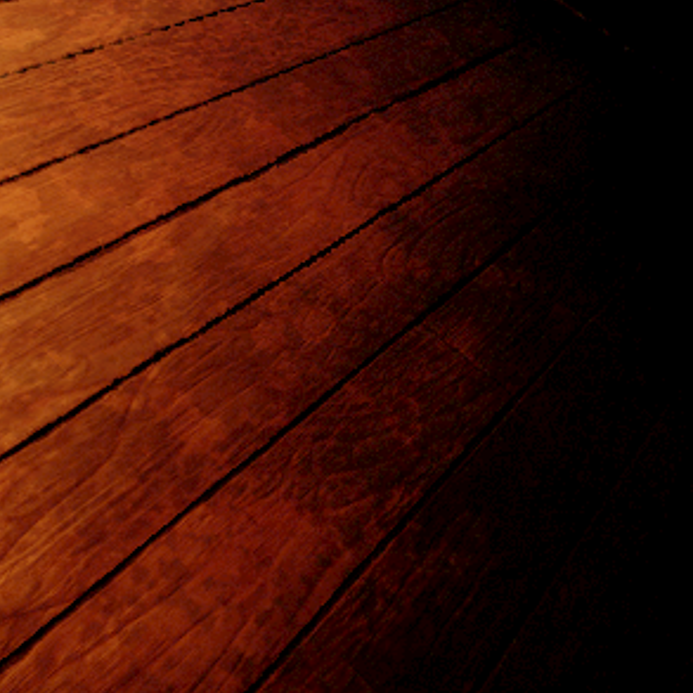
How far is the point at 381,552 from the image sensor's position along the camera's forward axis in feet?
4.11

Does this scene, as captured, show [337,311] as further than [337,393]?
Yes

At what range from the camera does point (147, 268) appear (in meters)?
1.46

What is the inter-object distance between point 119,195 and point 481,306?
765mm

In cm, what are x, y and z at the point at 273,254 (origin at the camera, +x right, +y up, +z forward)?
(-14, 19, 154)

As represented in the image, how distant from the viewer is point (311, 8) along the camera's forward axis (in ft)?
6.81

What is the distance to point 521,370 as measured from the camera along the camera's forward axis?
1521mm

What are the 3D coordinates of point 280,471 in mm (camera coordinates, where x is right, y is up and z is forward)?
(-100, -196, 1284)

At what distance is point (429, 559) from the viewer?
1262 mm

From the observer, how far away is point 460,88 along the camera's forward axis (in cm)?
203

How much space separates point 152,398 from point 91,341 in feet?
0.49

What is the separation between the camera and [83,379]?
1307mm

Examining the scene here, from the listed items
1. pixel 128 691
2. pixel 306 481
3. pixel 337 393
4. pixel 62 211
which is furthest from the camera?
pixel 62 211

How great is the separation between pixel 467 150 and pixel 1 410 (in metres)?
1.20

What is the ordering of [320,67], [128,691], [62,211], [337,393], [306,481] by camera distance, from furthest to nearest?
[320,67]
[62,211]
[337,393]
[306,481]
[128,691]

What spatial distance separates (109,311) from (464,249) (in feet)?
2.46

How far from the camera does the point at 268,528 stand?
1.23 meters

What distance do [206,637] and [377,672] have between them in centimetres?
25

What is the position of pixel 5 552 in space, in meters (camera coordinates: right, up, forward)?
(-0.45, -0.27, 1.14)

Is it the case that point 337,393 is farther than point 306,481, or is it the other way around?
point 337,393

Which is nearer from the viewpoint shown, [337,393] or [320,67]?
[337,393]

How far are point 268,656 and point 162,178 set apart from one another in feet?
3.09

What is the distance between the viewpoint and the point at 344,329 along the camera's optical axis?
1.48 m
